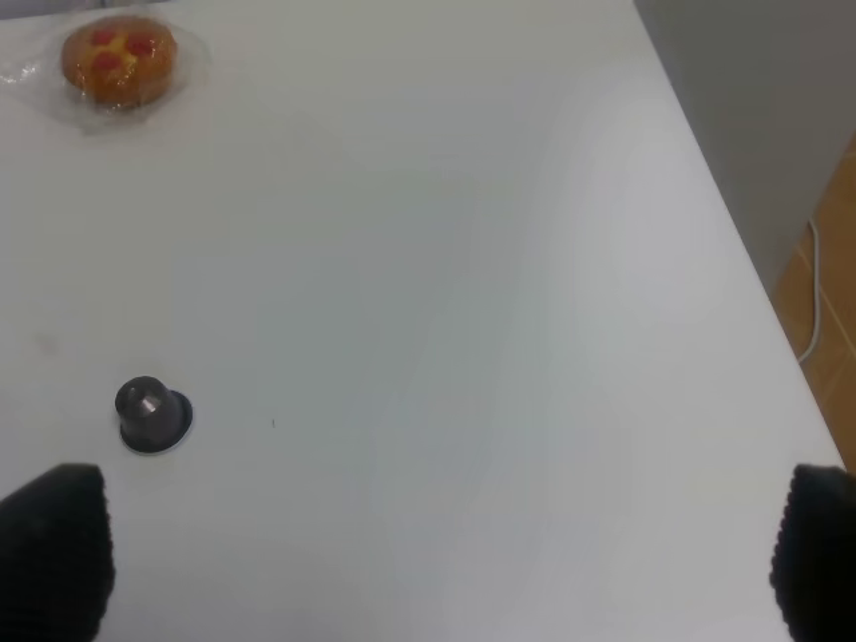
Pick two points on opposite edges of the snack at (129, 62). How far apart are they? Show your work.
Physical size ≈ 7.0 cm
Endpoints: (62, 62), (174, 62)
Size in pixels = 174 - 62 = 112 px
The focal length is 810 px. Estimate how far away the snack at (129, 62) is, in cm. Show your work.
Depth = focal length * physical size / size in pixels = 810 * 7.0 / 112 = 50.6 cm
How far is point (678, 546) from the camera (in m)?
0.373
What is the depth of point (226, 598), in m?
0.362
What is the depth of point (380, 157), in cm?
52.4
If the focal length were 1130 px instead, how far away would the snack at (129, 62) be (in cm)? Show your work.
Depth = focal length * physical size / size in pixels = 1130 * 7.0 / 112 = 70.6 cm
